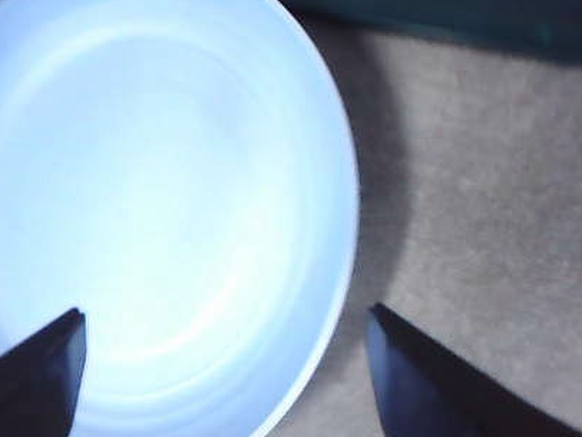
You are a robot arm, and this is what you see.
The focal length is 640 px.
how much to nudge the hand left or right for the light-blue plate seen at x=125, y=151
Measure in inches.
1.6 in to the left
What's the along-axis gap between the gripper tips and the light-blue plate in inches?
about 5.5 in
